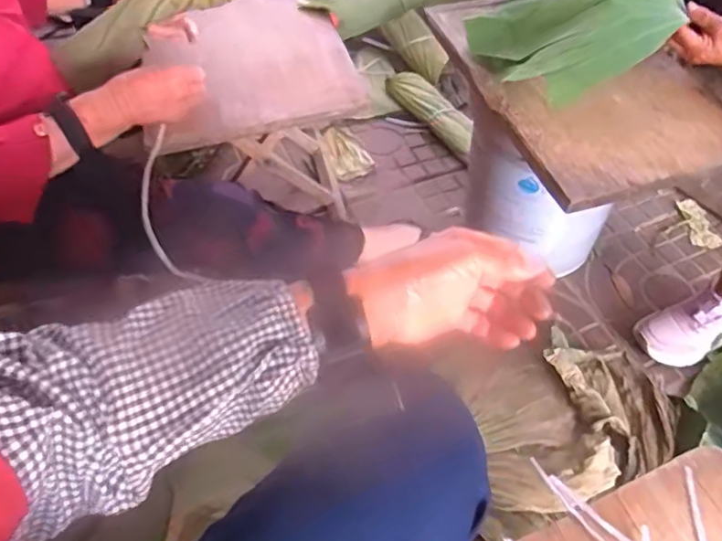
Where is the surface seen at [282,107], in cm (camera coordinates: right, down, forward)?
(-11.6, -24.7, 86.8)

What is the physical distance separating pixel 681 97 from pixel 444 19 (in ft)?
1.259

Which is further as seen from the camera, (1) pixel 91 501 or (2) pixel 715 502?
(2) pixel 715 502

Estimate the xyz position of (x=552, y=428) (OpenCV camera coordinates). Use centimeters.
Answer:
(28.2, 23.0, 84.7)

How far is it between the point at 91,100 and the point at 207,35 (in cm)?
31.1

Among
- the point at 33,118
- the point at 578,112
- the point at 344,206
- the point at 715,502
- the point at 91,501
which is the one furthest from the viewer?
the point at 344,206

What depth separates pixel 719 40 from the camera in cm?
71.9

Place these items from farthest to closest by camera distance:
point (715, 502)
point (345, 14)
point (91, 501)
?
point (345, 14)
point (715, 502)
point (91, 501)

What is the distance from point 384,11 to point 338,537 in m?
0.911

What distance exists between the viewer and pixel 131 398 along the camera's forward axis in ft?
1.115

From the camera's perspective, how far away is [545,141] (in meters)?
0.726

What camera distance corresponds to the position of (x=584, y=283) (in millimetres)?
1103

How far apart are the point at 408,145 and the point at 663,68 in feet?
1.965

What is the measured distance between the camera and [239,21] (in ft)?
3.378

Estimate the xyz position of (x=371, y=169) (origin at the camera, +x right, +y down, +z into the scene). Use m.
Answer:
(0.025, -0.223, 1.262)

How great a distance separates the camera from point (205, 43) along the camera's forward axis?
92.9 centimetres

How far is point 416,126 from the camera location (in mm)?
1353

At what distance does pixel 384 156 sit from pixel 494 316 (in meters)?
0.906

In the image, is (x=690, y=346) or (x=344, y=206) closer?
(x=690, y=346)

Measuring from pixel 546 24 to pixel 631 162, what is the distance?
245 mm

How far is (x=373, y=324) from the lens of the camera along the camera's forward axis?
0.387m

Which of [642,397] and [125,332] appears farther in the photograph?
[642,397]

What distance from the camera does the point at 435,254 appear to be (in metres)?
0.390
